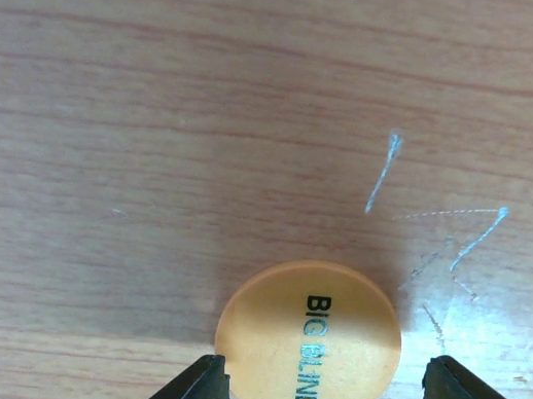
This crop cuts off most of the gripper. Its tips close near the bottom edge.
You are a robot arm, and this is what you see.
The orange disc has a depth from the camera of ten centimetres.
